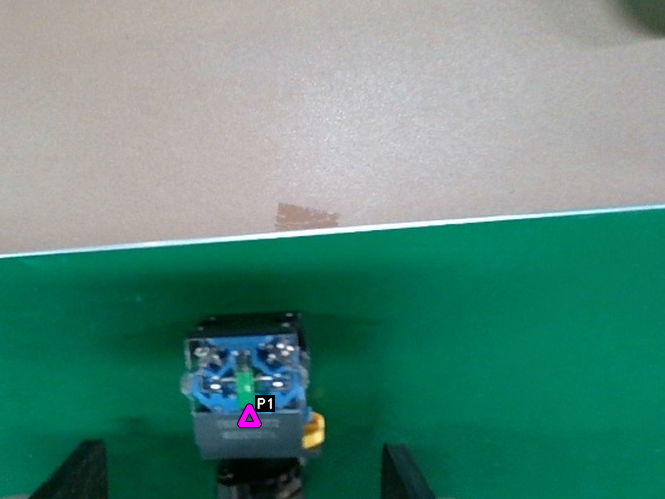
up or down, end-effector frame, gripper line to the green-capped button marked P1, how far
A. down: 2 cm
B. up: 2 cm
B.

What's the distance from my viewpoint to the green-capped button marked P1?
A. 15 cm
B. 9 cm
A.

